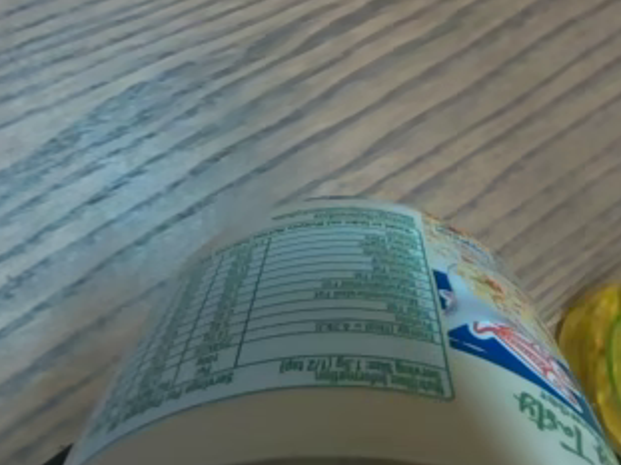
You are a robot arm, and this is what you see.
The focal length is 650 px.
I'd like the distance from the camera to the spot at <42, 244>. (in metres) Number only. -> 0.17
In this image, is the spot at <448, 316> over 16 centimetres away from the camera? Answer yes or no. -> No
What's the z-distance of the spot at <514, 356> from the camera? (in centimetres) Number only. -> 7
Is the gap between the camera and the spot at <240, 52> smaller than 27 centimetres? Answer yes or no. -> Yes
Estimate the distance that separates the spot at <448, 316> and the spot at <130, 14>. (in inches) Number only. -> 6
